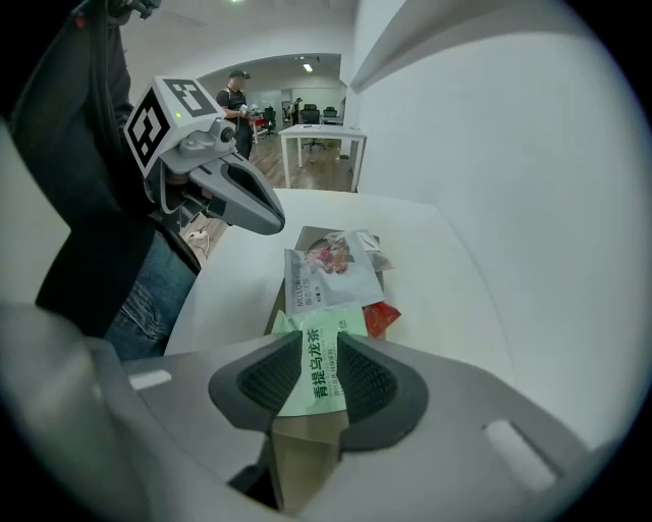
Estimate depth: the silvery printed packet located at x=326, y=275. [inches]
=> 6.2 in
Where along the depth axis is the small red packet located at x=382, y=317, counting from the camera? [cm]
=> 13.9 cm
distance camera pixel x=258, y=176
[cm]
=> 16.5 cm
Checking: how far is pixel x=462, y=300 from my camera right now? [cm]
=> 22.3 cm
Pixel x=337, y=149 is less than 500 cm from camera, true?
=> Yes
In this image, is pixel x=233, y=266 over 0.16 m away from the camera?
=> Yes
